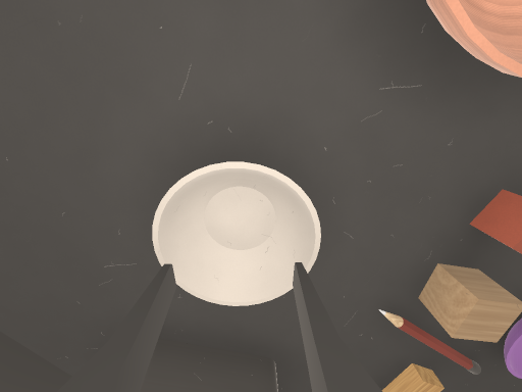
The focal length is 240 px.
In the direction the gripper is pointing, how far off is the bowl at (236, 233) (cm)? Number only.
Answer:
3.5
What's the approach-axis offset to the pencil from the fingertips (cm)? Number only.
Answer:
2.4
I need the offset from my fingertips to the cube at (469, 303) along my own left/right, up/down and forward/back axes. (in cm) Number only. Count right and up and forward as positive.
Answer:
+14.7, -3.6, +0.6
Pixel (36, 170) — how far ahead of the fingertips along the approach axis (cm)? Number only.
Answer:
4.1
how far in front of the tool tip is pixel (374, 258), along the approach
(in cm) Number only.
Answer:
3.8
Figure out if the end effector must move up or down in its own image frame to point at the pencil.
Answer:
down
